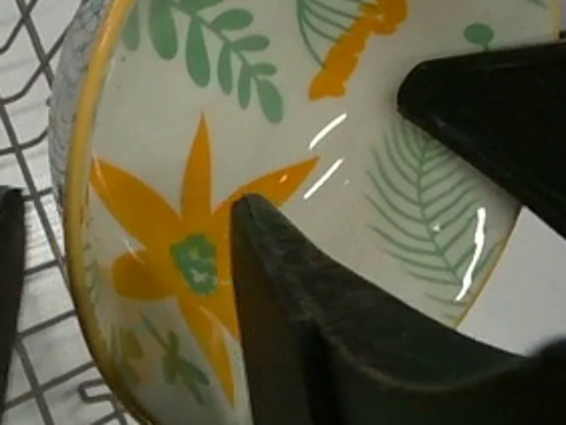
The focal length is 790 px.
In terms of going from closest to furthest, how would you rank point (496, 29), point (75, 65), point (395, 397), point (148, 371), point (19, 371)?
1. point (395, 397)
2. point (75, 65)
3. point (148, 371)
4. point (496, 29)
5. point (19, 371)

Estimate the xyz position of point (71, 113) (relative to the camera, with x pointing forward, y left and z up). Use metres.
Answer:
(0.112, 0.031, 0.014)

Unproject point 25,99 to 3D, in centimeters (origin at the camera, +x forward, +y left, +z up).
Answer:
(46.6, 15.8, 6.9)

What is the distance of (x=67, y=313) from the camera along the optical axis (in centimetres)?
43.8

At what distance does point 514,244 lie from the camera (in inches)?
26.80

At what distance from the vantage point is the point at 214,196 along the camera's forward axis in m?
0.18

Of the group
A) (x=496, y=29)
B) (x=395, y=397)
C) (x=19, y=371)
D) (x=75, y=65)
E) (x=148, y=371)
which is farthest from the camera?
(x=19, y=371)

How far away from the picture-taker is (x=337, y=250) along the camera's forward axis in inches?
7.51

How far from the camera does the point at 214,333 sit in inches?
6.51

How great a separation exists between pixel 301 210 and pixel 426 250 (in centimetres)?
3.0

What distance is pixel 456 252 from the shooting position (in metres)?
0.19

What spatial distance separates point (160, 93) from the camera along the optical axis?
0.527 ft

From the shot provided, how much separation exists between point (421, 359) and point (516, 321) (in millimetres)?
612

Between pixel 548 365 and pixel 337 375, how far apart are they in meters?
0.03

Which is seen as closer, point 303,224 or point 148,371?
point 148,371

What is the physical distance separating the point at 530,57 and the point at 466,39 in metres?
0.02

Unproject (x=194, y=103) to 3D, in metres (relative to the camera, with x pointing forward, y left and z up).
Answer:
(0.168, 0.019, 0.023)

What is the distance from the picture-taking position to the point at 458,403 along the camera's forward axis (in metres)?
0.05

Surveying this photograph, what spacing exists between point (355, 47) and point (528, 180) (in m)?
0.05

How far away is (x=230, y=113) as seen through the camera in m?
0.17

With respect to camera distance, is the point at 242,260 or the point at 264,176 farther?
the point at 264,176

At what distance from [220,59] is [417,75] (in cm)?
4.5

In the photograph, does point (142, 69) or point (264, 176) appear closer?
point (142, 69)
